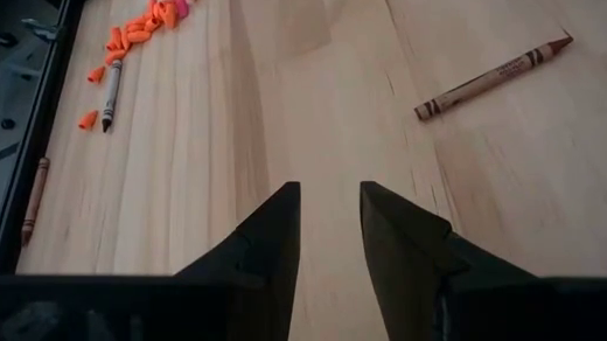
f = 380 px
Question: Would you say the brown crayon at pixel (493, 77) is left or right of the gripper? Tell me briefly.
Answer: Right.

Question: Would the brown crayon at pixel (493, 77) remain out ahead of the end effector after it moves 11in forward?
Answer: No

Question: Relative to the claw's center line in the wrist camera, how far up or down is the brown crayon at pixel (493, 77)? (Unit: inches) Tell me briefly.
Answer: 0.5in up relative to the gripper axis.

